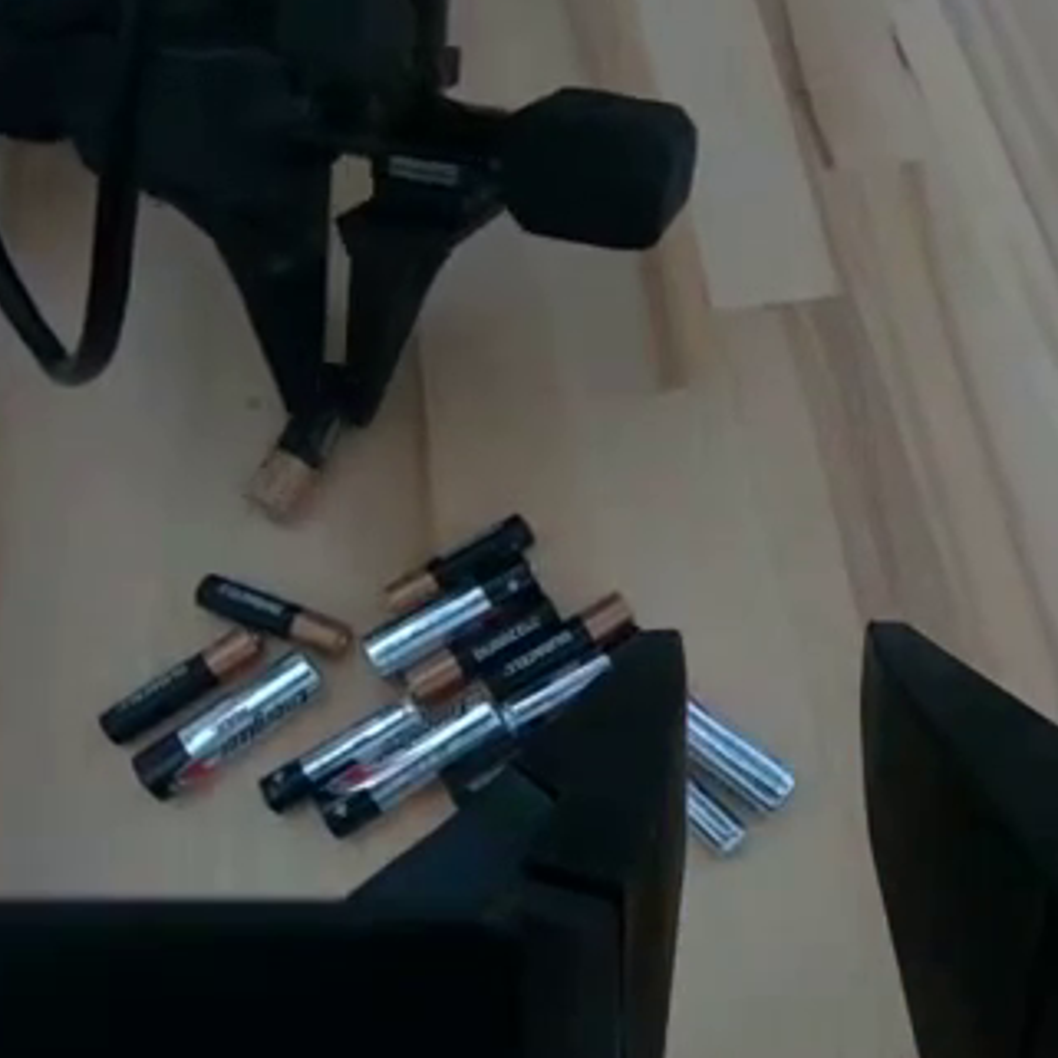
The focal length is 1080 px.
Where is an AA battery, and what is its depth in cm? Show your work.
Position in the image: (209, 667)
Endpoints: (106, 733), (259, 637)
Size in pixels = √((259 − 106)² + (733 − 637)²) = 181 px
Real size ≈ 4.4 cm
Distance = focal length × real size ÷ size in pixels = 1080 × 4.4 ÷ 181 = 26.3 cm
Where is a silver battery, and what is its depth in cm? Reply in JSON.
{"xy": [726, 759], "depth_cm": 26.8}
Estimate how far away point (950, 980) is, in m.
0.077
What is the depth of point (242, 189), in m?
0.254
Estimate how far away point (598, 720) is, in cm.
8.2
